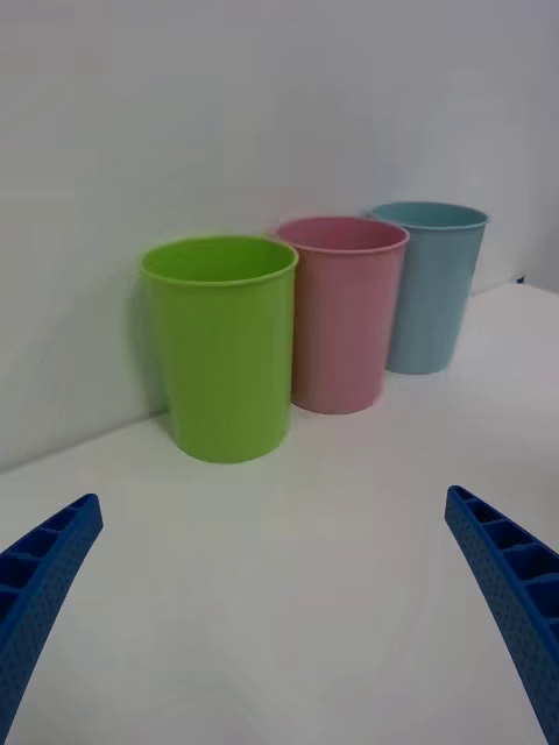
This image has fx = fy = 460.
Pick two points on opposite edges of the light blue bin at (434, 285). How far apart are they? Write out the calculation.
Real span ≈ 25.4 cm
Opposite edges: (424, 202), (447, 364)
Span in pixels = √((447 − 424)² + (364 − 202)²) = 164 px
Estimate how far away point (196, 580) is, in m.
0.41
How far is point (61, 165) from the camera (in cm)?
43.3
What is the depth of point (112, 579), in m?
0.41
